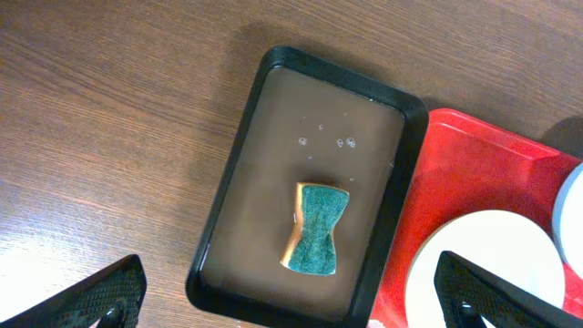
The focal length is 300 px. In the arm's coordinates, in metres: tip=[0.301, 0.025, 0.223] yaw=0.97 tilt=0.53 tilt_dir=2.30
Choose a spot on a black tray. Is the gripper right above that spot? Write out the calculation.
Black tray: at (221, 197)
Going straight down, the gripper lands at: (262, 206)
Error right in the picture ≈ -0.043 m
Error up in the picture ≈ 0.010 m
Picture right, in the arm's axes = (cos(yaw), sin(yaw)) = (cos(0.97), sin(0.97)) = (0.565, 0.825)
Picture up, in the arm's axes = (-sin(yaw), cos(yaw)) = (-0.825, 0.565)
Move = error right · picture right + error up · picture up = -0.043 · (0.565, 0.825) + 0.010 · (-0.825, 0.565) = (-0.033, -0.030) m
Target = tip + move = (0.301, 0.025) + (-0.033, -0.030) = (0.268, -0.005) m
Length of the move = √((-0.033)² + (-0.030)²) = 0.045 m
Lined up (within 0.02 m)? 0.045 ≥ 0.02, so no
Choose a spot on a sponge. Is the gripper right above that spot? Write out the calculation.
Sponge: at (318, 227)
Going straight down, the gripper lands at: (262, 206)
Error right in the picture ≈ 0.055 m
Error up in the picture ≈ -0.019 m
Picture right, in the arm's axes = (cos(yaw), sin(yaw)) = (cos(0.97), sin(0.97)) = (0.565, 0.825)
Picture up, in the arm's axes = (-sin(yaw), cos(yaw)) = (-0.825, 0.565)
Move = error right · picture right + error up · picture up = 0.055 · (0.565, 0.825) + (-0.019) · (-0.825, 0.565) = (0.047, 0.035) m
Target = tip + move = (0.301, 0.025) + (0.047, 0.035) = (0.348, 0.060) m
Length of the move = √(0.047² + 0.035²) = 0.059 m
Lined up (within 0.02 m)? 0.059 ≥ 0.02, so no
